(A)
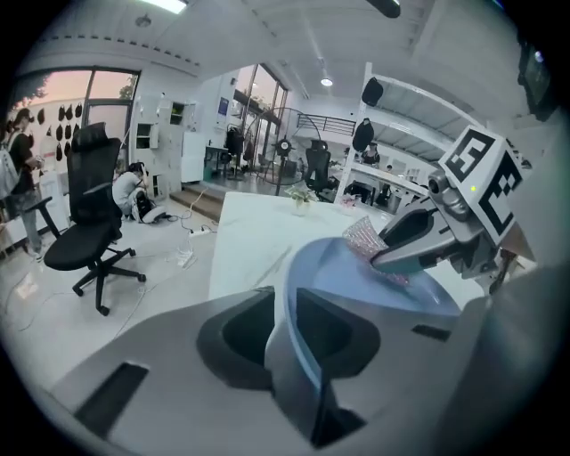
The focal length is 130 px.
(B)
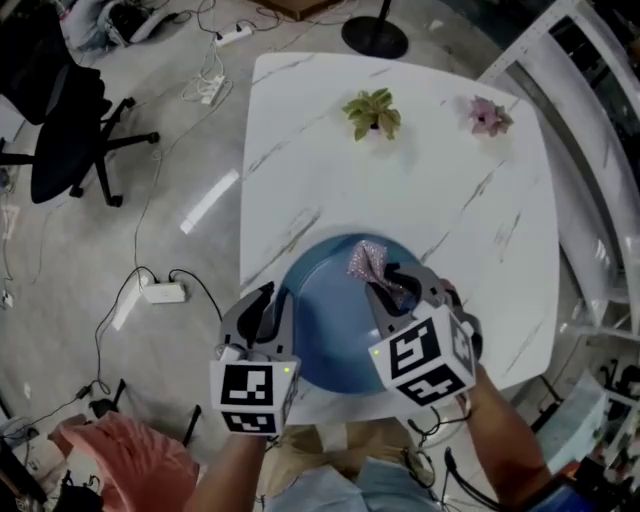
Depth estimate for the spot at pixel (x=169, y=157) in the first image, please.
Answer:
approx. 1.81 m
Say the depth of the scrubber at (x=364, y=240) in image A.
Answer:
approx. 0.16 m
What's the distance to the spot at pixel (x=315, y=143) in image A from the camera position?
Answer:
approx. 2.09 m
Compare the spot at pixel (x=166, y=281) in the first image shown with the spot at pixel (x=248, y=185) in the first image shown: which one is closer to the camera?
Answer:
the spot at pixel (x=166, y=281) in the first image shown
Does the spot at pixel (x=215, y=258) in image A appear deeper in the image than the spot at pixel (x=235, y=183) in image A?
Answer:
no
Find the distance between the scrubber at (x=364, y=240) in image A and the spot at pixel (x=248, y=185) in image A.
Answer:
approx. 3.05 m
